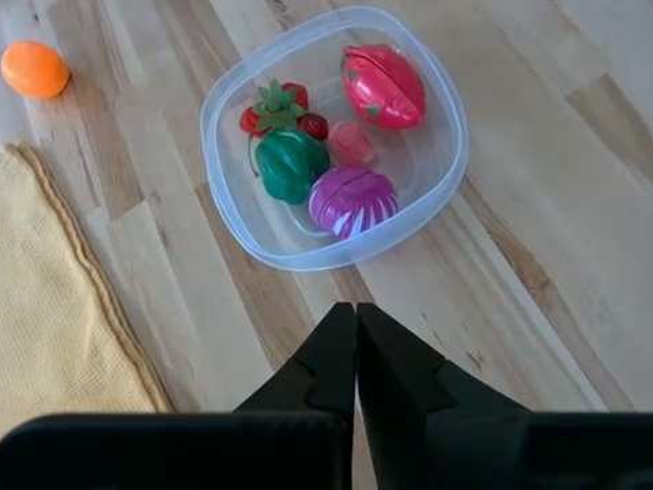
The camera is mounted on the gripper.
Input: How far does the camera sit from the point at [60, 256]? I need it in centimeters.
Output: 34.6 cm.
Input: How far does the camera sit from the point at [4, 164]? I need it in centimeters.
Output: 38.3 cm.
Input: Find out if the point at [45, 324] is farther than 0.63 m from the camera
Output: No.
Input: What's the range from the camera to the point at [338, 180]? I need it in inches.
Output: 10.9 in.
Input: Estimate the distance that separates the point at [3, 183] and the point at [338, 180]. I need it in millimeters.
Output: 309 mm.
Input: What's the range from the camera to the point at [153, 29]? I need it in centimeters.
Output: 37.8 cm.
